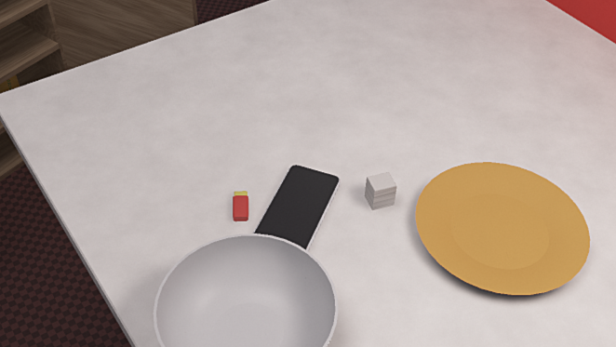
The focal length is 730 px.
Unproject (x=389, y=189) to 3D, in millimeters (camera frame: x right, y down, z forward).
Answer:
(101, 20, 902)

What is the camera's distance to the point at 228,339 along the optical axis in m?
0.784

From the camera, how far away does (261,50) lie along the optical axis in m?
1.152

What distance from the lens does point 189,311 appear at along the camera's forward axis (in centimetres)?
79.4

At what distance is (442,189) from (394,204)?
66 mm

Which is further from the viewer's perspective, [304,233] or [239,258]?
[304,233]

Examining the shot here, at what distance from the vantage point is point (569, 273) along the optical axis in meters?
0.840

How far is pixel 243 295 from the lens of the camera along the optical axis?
32.37 inches

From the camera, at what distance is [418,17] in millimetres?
1228

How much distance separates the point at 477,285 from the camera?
0.824 m

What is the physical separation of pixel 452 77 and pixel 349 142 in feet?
0.732

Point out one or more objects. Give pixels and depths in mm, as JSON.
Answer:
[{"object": "bowl", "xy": [246, 313], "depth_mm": 808}, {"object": "block", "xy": [380, 191], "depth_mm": 898}, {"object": "phone", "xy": [299, 206], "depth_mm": 914}]

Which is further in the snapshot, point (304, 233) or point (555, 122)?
point (555, 122)

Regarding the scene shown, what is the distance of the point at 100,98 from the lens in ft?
3.486

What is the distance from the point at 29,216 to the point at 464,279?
130.2cm

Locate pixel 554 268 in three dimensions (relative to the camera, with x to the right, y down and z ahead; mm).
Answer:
(289, 111, 850)

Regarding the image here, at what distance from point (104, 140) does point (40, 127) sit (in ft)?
0.314
